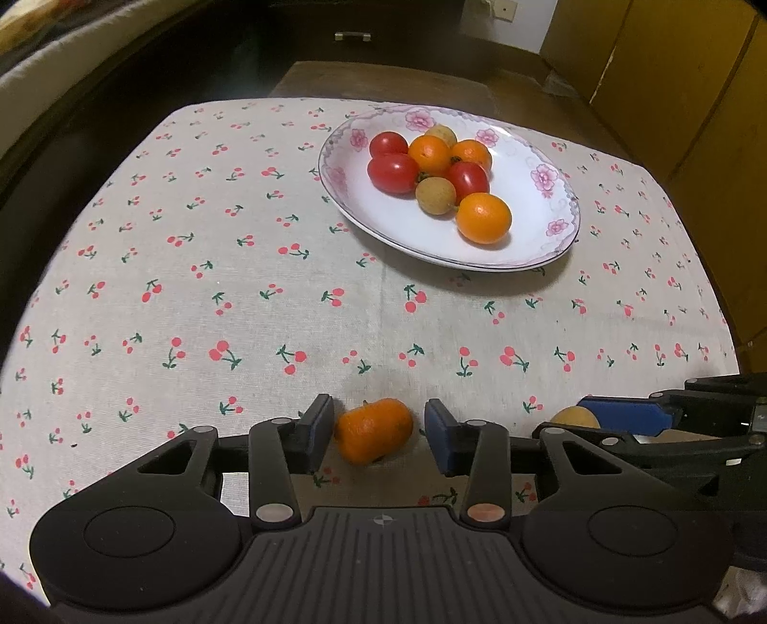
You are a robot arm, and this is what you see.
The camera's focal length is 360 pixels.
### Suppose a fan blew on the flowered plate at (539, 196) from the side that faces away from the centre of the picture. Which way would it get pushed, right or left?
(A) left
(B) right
(A) left

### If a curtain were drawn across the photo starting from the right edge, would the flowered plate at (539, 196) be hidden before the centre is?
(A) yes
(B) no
(A) yes

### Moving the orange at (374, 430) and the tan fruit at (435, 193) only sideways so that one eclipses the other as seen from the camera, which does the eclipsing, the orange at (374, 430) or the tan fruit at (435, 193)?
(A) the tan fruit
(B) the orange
(B) the orange

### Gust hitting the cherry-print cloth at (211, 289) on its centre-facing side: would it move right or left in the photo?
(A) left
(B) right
(A) left

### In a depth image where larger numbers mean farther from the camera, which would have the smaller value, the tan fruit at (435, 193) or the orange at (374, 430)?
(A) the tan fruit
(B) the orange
(B) the orange

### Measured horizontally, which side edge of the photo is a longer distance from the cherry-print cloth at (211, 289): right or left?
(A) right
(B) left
(A) right

